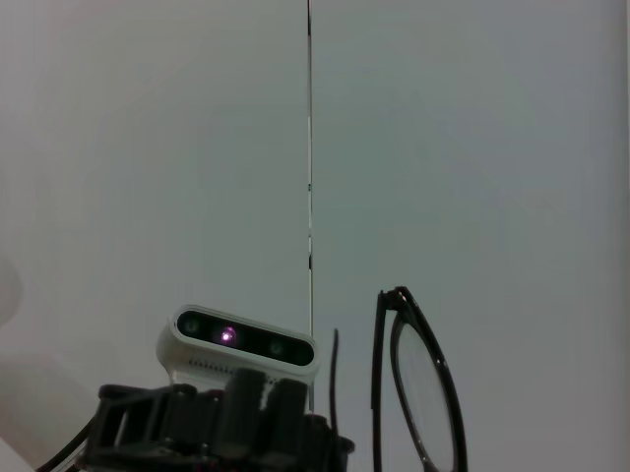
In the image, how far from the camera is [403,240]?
2.076 ft

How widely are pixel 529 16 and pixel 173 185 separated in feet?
1.39

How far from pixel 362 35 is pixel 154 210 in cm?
28.9

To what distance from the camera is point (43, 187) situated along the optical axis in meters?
0.61

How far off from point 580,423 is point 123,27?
2.065ft

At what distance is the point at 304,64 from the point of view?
636 millimetres

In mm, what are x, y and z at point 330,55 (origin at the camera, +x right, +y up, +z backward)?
(9, 195, -640)

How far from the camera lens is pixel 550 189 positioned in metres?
0.65

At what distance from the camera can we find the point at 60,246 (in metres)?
0.60

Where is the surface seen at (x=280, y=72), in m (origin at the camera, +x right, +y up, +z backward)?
(-0.044, 0.175, -0.633)

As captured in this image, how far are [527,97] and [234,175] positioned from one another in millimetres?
327

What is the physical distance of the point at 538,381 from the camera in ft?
2.09

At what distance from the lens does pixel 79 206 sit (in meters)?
0.61

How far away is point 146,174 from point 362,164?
22.6 cm

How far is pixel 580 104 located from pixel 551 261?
0.571 feet

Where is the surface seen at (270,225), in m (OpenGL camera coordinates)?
(-0.054, 0.012, -0.619)

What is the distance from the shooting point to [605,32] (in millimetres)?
651

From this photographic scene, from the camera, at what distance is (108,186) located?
0.61m
